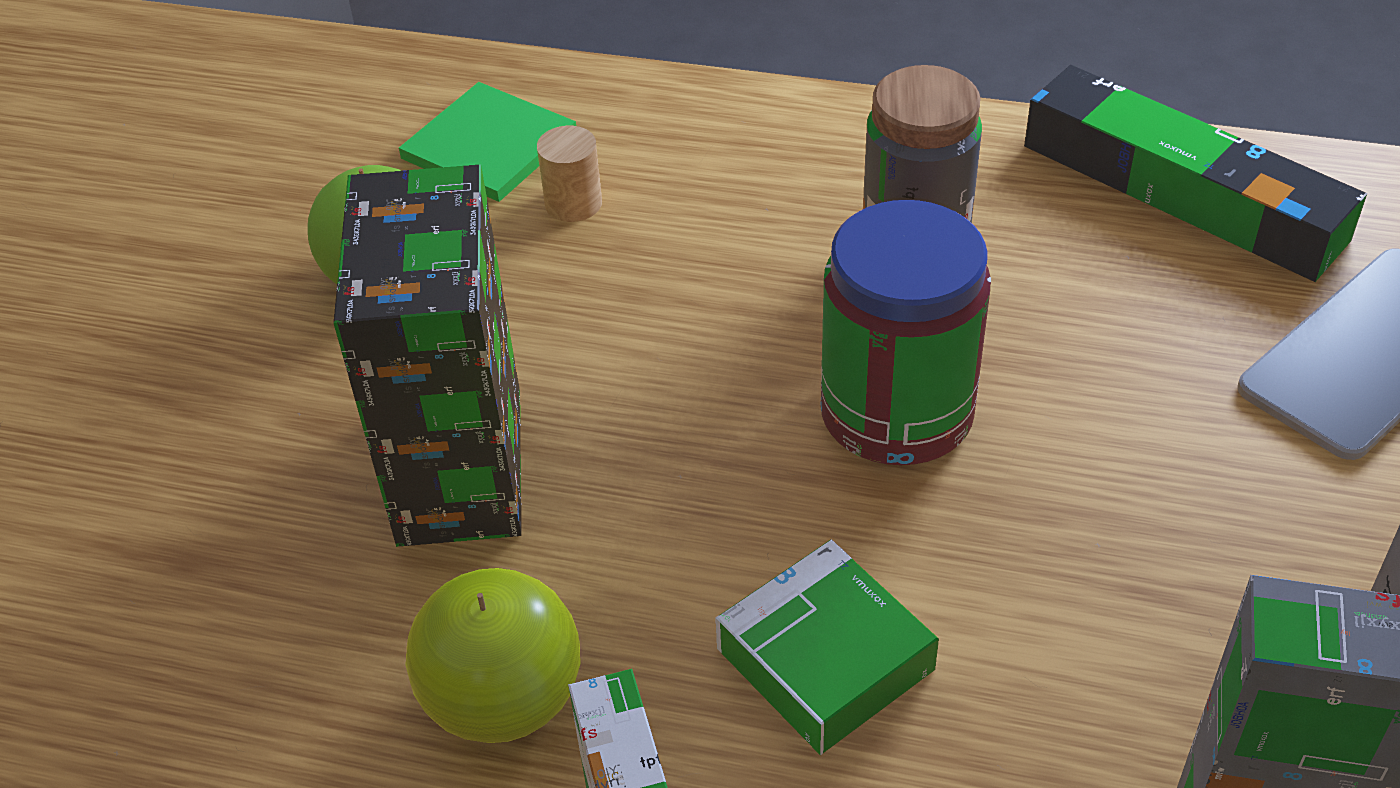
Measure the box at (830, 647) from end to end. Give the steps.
Actual size: about 8.0 cm
Edges: (768, 582), (886, 704)
Size in the image = sqrt((886 - 768)^2 + (704 - 582)^2) = 170 px
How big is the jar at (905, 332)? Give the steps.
Actual size: about 13.7 cm
Edges: (902, 464), (909, 200)
Size in the image = sqrt((909 - 902)^2 + (464 - 200)^2) = 264 px
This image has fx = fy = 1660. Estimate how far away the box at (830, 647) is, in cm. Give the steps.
Distance = focal length * actual size / size in the image = 1660 * 8.0 / 170 = 78.1 cm
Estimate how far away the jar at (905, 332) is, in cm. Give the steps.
Distance = focal length * actual size / size in the image = 1660 * 13.7 / 264 = 86.1 cm
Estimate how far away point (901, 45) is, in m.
2.634
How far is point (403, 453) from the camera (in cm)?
79.9
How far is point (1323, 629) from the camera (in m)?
0.590
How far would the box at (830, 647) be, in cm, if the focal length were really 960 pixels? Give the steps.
Distance = focal length * actual size / size in the image = 960 * 8.0 / 170 = 45.2 cm
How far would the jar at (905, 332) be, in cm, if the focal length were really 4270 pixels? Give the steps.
Distance = focal length * actual size / size in the image = 4270 * 13.7 / 264 = 221.6 cm
